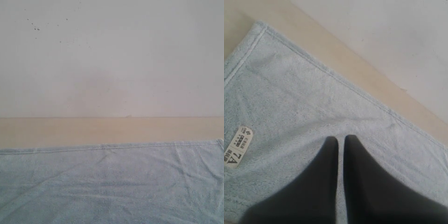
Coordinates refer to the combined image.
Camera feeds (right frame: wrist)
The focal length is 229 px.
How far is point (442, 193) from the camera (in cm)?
52.2
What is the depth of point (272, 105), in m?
0.359
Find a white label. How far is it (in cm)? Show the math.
Pixel: (237, 151)
Edges: (227, 165), (249, 128)
Size in the image = √((249 - 227)² + (165 - 128)²) = 43 px
Actual size ≈ 5.7 cm
Distance from the camera = focal length × actual size / size in the image = 229 × 5.7 / 43 = 30.4 cm
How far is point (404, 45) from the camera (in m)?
0.662
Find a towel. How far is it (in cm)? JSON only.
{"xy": [300, 107], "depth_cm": 39.7}
